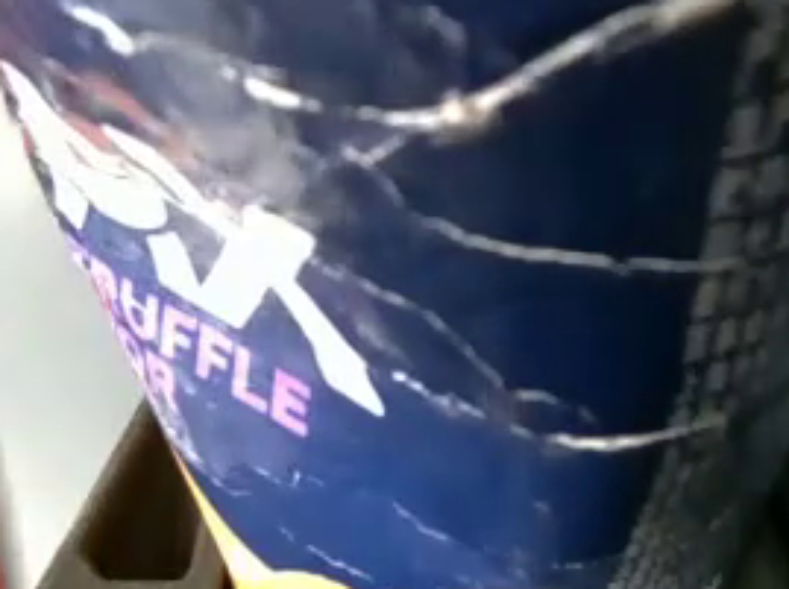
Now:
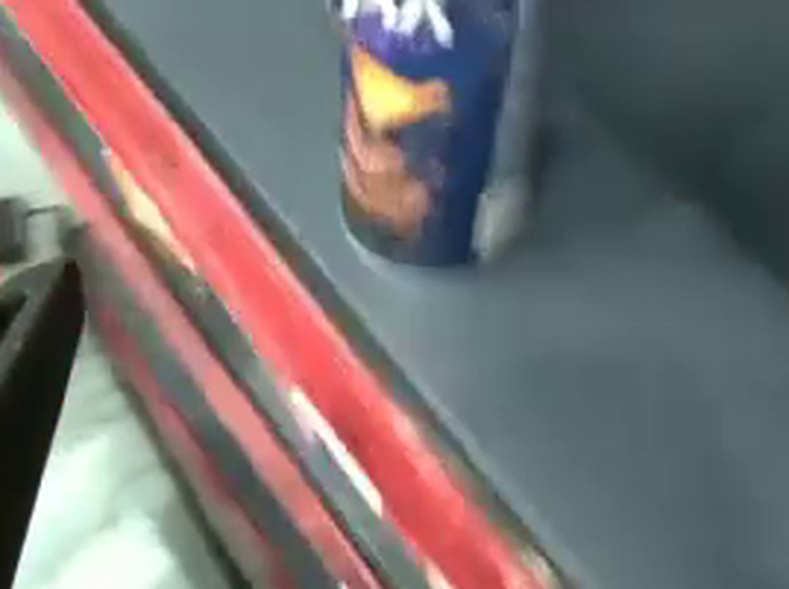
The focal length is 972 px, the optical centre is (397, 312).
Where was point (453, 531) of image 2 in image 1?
out of view
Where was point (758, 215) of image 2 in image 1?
out of view
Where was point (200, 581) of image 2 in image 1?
out of view
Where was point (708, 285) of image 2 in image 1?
out of view
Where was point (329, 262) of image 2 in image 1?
out of view
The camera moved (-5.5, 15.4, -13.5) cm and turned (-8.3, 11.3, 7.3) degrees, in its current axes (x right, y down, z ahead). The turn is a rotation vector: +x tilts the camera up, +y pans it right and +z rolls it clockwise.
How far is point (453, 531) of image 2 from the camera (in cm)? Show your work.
In image 1: out of view, so can't triangulate
Estimated depth: about 32.6 cm
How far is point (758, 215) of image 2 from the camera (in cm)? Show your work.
In image 1: out of view, so can't triangulate
Estimated depth: about 37.0 cm
